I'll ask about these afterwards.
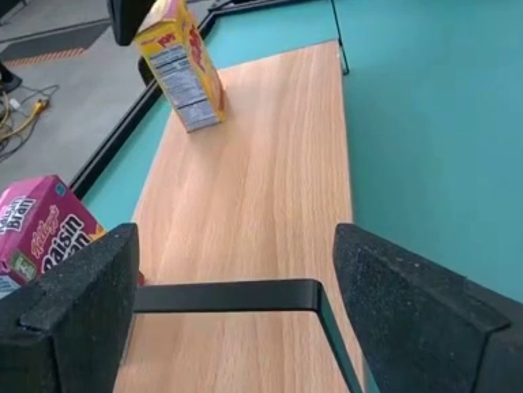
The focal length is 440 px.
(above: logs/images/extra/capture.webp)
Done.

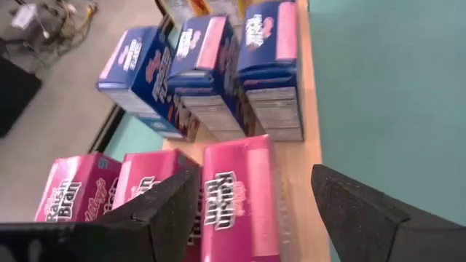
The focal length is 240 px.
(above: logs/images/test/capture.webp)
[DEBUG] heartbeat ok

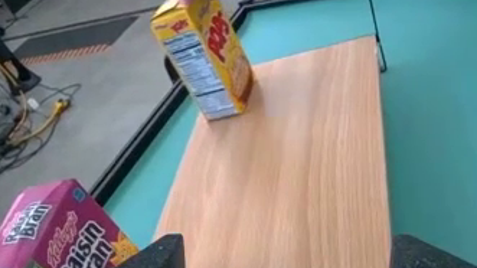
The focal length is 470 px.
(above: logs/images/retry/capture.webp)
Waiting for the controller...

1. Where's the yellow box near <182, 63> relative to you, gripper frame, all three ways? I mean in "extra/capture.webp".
Left: 2.6 cm, up: 0.1 cm, forward: 35.2 cm.
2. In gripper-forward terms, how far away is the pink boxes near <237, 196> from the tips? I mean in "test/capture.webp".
1.0 cm.
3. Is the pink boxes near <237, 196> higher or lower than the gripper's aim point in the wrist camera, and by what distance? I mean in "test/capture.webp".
Down: 1.9 cm.
